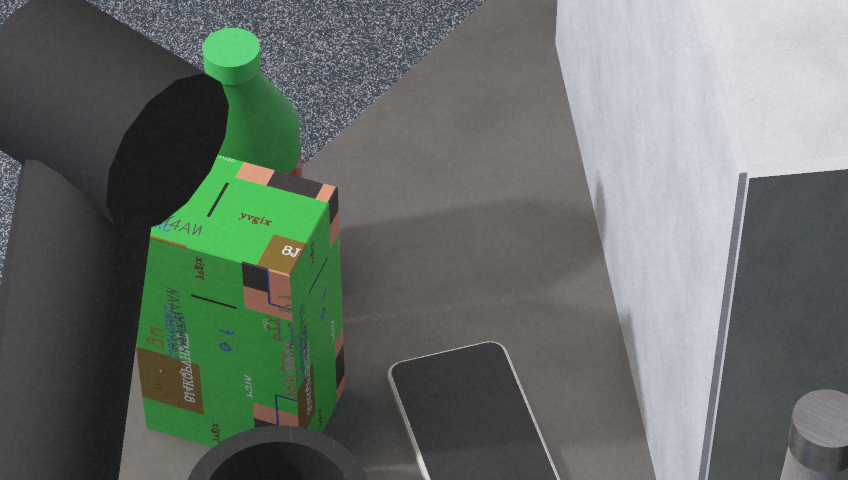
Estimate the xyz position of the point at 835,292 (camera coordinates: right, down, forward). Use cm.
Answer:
(18.8, 2.4, 115.5)

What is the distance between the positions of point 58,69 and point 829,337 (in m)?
0.43

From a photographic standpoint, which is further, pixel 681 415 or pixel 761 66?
pixel 681 415

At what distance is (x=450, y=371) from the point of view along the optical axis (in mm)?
1422

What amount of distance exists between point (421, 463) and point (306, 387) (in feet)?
0.27

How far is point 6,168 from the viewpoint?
8.768ft

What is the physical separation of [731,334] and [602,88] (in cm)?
30.5

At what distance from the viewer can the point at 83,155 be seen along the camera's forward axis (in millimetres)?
908

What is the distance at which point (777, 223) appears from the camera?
1.11m

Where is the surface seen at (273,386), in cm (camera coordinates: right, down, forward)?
(-7.9, 7.7, 133.4)

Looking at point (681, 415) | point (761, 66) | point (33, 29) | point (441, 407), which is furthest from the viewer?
point (441, 407)

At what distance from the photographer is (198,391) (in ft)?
4.47

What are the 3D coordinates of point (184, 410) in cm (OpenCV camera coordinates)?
(-13.1, 9.3, 137.9)

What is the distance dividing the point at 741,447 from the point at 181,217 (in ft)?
1.00

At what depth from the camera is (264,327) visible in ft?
4.26

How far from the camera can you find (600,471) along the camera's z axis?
1.39 metres

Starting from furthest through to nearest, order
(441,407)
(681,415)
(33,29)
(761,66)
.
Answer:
(441,407) → (681,415) → (761,66) → (33,29)

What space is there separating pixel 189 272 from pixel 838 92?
0.35m

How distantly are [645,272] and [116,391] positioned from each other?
47.9 centimetres

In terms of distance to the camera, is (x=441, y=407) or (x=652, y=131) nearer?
(x=652, y=131)

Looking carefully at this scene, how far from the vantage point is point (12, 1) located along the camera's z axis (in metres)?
2.85

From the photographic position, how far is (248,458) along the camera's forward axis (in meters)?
1.34
